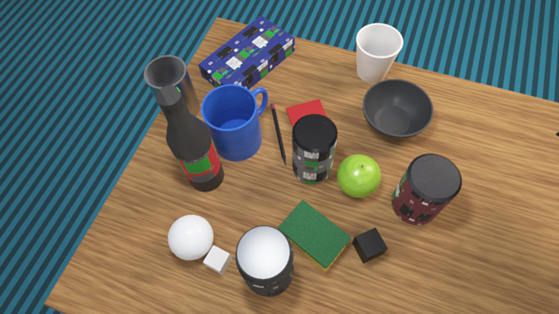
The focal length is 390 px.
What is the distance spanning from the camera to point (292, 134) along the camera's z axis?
56.9 centimetres

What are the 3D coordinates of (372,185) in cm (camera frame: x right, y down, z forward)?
(14.3, 4.4, 60.3)

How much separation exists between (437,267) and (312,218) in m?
0.200

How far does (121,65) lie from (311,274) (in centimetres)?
151.5

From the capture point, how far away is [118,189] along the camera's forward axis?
668 mm

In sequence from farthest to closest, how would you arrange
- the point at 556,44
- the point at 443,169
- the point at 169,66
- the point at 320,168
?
the point at 556,44, the point at 169,66, the point at 320,168, the point at 443,169

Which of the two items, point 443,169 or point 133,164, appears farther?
point 133,164

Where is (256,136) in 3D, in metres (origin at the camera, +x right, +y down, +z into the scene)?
(-0.038, -0.034, 0.656)

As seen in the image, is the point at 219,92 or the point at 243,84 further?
the point at 243,84

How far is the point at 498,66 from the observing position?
1692mm

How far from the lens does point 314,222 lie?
0.600m

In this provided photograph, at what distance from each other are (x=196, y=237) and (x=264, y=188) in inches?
5.86

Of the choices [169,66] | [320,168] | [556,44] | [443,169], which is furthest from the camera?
[556,44]

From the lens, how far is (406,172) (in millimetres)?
554

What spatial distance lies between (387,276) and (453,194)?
0.520 ft

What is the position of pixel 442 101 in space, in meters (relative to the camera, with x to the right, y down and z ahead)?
(0.302, -0.102, 0.728)

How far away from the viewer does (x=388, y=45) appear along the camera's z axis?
2.394ft

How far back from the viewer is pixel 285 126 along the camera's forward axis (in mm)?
715

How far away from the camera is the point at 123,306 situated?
0.581 meters

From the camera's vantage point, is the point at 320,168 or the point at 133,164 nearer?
the point at 320,168

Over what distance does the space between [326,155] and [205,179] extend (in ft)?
0.635

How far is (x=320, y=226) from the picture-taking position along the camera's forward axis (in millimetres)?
597

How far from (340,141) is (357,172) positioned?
11.1 centimetres
